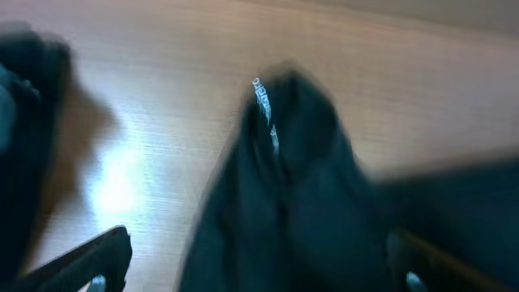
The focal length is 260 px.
> Which vertical adjustment, up or down in the camera picture, aims the jaws straight at the dark fabric seen at x=31, y=57?
1: up
2: down
1: up
> Would the gripper have to move left or right to meet the dark fabric seen at x=31, y=57?
1: right
2: left
2: left
> How far should I advance the hand so its fingertips are level with the dark fabric seen at x=31, y=57?
1: 17.5 centimetres
2: 8.9 centimetres
3: 2.3 centimetres
4: 4.5 centimetres
1: 17.5 centimetres
